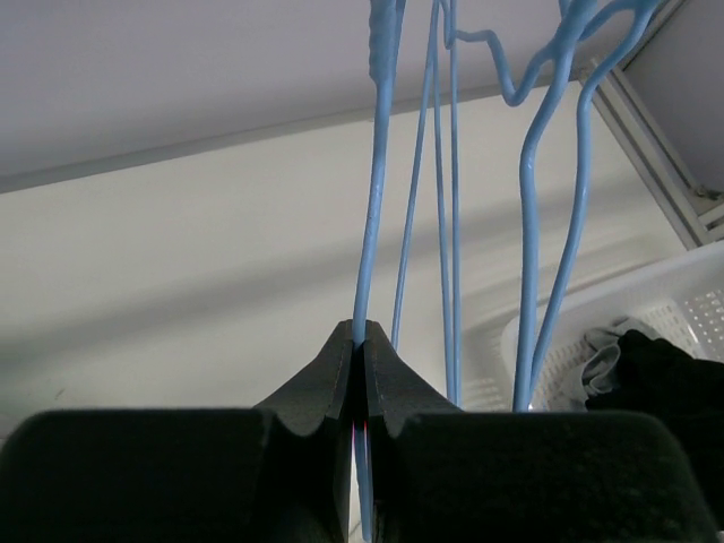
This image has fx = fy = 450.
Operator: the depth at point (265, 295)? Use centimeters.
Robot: It's 52.8 centimeters away.
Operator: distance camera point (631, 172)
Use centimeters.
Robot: Maybe 66.0 centimeters.
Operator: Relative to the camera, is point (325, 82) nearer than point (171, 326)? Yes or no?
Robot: no
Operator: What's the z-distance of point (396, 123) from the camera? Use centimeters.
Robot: 63.9 centimeters, roughly.
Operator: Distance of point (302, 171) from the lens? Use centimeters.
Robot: Roughly 59.2 centimeters.
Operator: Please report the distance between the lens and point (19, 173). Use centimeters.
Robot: 55.0 centimeters from the camera.
